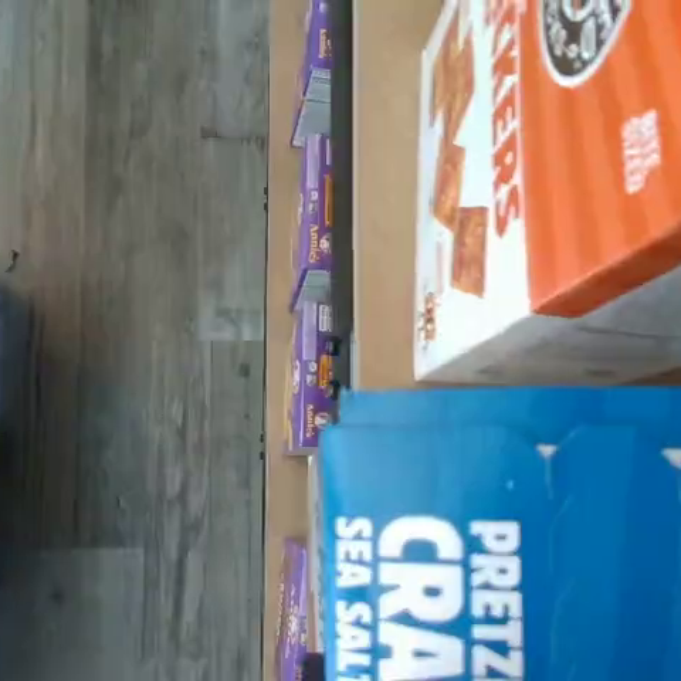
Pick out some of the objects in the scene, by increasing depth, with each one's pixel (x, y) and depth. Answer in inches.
small purple box: [309, 409], 31.0 in
small purple box: [292, 624], 31.2 in
small purple box: [312, 277], 33.2 in
small purple box: [312, 114], 37.4 in

